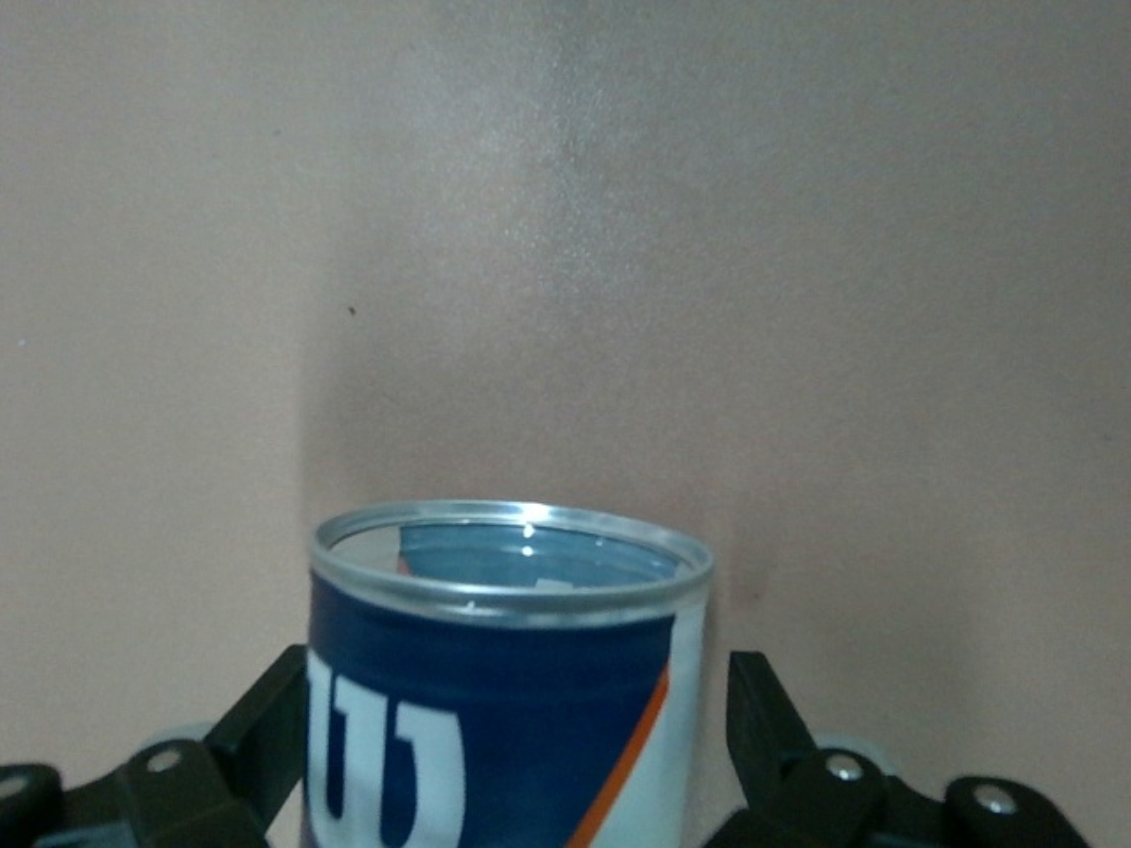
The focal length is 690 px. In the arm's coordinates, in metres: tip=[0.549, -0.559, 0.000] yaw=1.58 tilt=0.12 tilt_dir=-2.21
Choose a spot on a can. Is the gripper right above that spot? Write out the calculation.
Can: at (504, 654)
Where the gripper would land: (528, 690)
Gap right in the picture ~ 0.007 m, after correcting for the viewing angle (in raw pixels, the point is left of the landing spot)
Gap up in the picture ~ 0.031 m
Picture right, in the arm's axes = (cos(yaw), sin(yaw)) = (cos(1.58), sin(1.58)) = (-0.009, 1.000)
Picture up, in the arm's axes = (-sin(yaw), cos(yaw)) = (-1.000, -0.009)
Move = gap right * picture right + gap up * picture up = 0.007 * (-0.009, 1.000) + 0.031 * (-1.000, -0.009) = (-0.031, 0.007) m
Target = tip + move = (0.549, -0.559) + (-0.031, 0.007) = (0.518, -0.552) m
Distance to move = sqrt((-0.031)**2 + 0.007**2) = 0.032 m
Lined up (within 0.02 m)? 0.032 >= 0.02, so no
